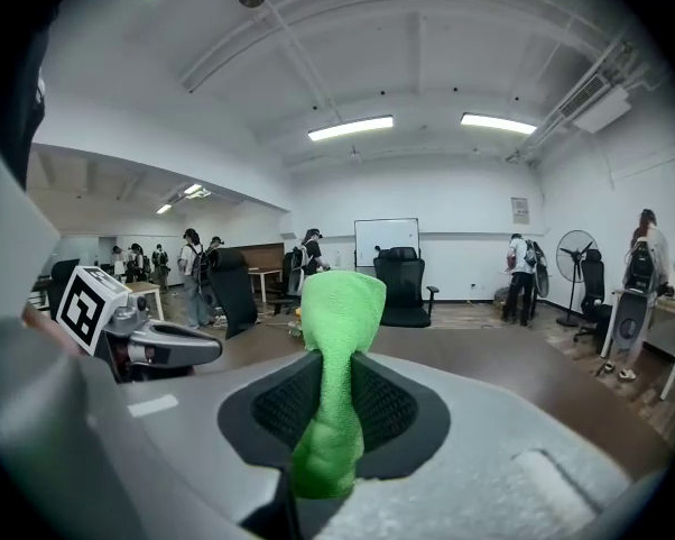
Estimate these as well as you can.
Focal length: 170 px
Please report the distance between the lens and the spot at pixel 292,241. In m, please.
=> 3.87 m
Estimate depth: the spot at pixel 339,332. In m, please.
=> 0.11 m
green cloth visible?
=> yes
